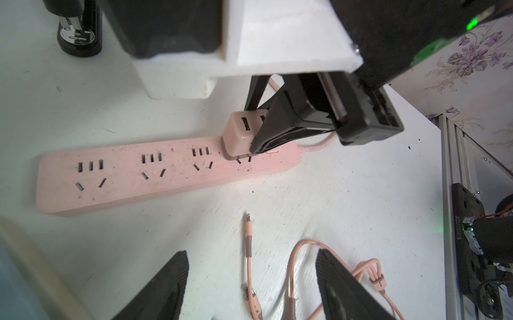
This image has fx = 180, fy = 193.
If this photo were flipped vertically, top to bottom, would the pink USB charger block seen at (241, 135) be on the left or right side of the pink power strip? right
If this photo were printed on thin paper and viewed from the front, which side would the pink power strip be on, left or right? left
